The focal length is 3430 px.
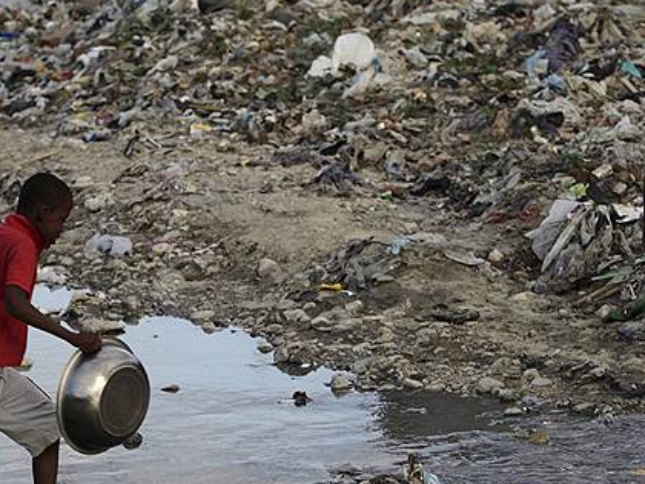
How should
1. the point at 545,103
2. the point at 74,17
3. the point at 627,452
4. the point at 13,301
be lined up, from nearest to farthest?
the point at 13,301 < the point at 627,452 < the point at 545,103 < the point at 74,17

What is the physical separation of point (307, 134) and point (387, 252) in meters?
4.68

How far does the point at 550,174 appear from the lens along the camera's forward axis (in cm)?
1660

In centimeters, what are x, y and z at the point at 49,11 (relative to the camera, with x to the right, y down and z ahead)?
(-211, -178, 2657)

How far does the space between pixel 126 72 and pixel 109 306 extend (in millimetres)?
7579

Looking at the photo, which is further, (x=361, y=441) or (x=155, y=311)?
(x=155, y=311)

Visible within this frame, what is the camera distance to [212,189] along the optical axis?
17.4 m

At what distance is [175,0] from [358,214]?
26.0 ft

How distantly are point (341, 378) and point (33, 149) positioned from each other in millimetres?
7896

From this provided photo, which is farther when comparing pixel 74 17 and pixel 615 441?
pixel 74 17

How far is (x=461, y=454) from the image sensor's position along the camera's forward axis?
430 inches

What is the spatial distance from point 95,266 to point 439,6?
7408mm

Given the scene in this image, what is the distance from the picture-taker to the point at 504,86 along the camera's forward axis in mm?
19765

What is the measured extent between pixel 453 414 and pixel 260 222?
4.66m

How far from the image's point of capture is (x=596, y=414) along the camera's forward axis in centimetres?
1164

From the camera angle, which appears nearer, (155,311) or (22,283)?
(22,283)

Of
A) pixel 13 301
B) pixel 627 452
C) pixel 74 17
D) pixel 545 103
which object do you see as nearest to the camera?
pixel 13 301

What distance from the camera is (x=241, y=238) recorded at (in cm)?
1606

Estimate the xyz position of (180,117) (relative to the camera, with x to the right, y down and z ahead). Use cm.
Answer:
(-85, -75, 2063)

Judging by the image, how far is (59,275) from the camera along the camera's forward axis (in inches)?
629

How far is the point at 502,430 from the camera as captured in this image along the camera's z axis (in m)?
11.4

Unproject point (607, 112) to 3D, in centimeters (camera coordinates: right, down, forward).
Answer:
(152, -69, 1839)

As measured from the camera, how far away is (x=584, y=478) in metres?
10.4
